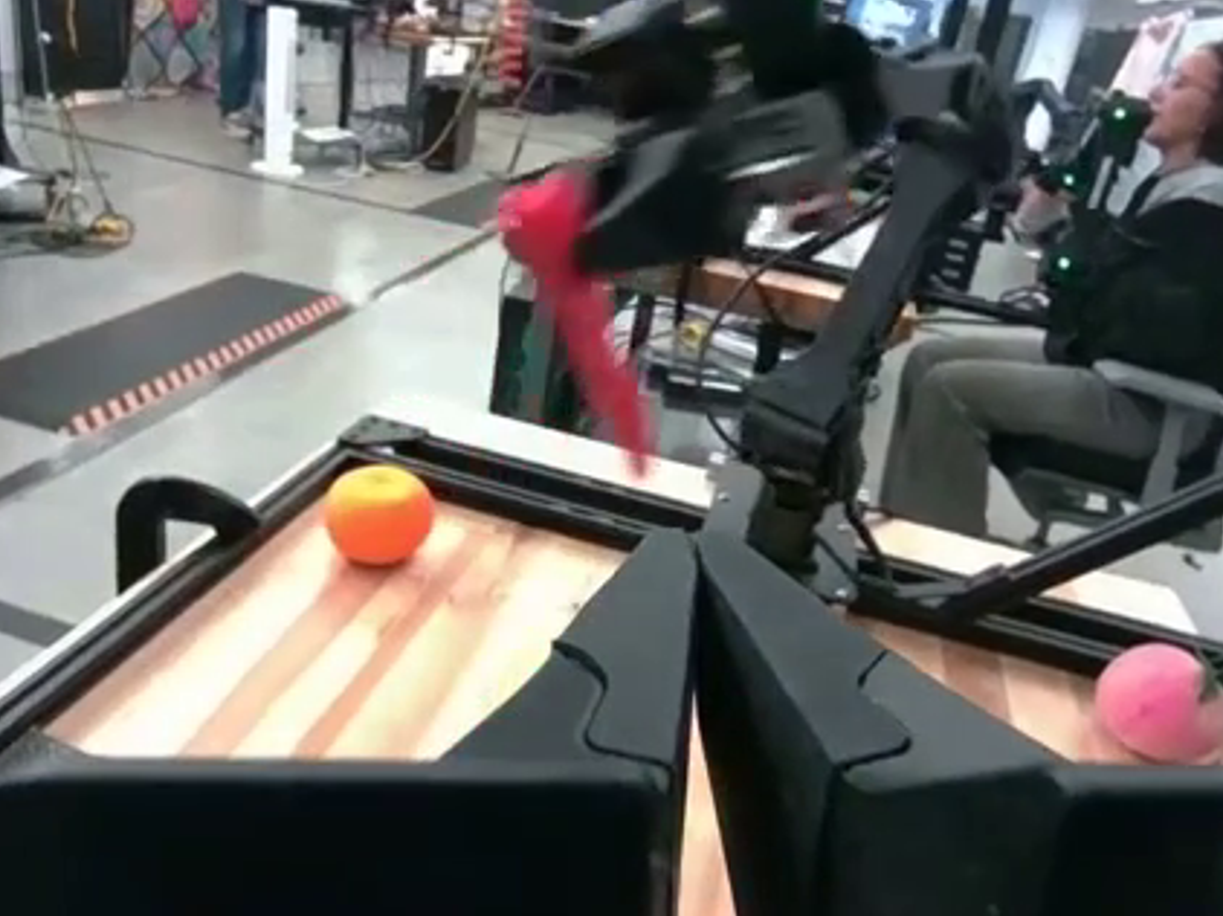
Q: Across, is the orange bigger than 3.3 centimetres?
A: yes
